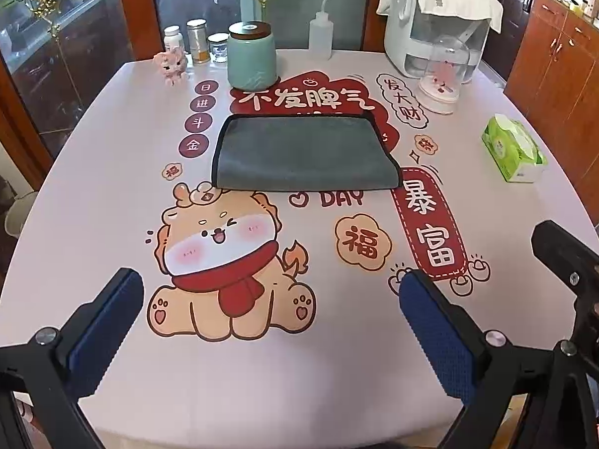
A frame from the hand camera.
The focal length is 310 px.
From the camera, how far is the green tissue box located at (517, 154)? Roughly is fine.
Around 44 centimeters.
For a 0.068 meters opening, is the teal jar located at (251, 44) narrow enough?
No
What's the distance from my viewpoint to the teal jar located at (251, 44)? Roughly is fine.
I'd estimate 57 centimeters.
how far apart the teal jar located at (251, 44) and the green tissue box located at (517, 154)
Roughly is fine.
I'd say 57 centimeters.
